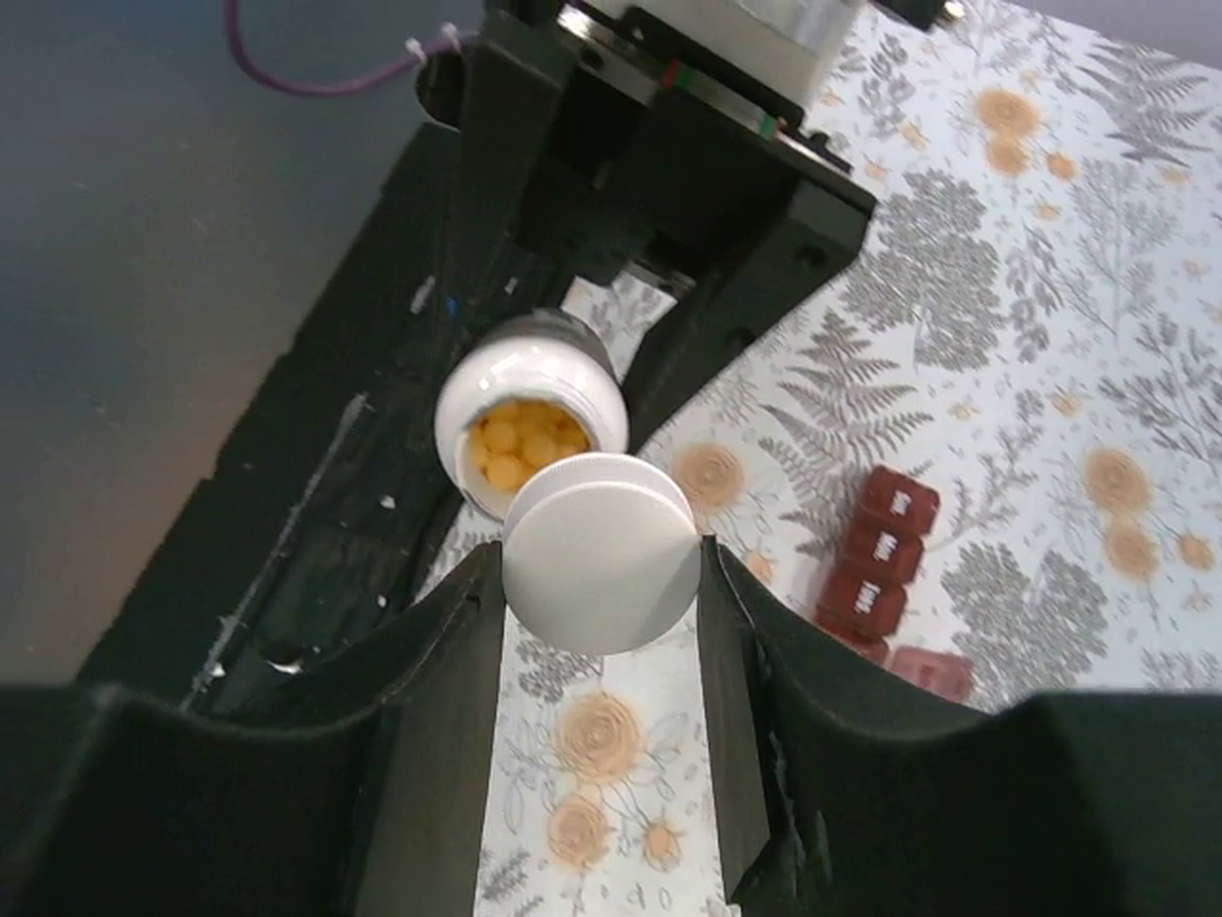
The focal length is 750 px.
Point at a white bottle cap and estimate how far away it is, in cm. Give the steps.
Location: (600, 535)
Edge pixels: (601, 453), (601, 654)
Apparent size = 654 - 453 = 201 px
Actual size ~ 3.9 cm
Depth = focal length * actual size / apparent size = 750 * 3.9 / 201 = 14.6 cm
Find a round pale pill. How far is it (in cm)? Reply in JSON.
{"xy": [506, 472], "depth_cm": 18.2}
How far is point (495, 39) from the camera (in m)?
0.16
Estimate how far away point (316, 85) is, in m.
0.49
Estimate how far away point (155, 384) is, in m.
0.41
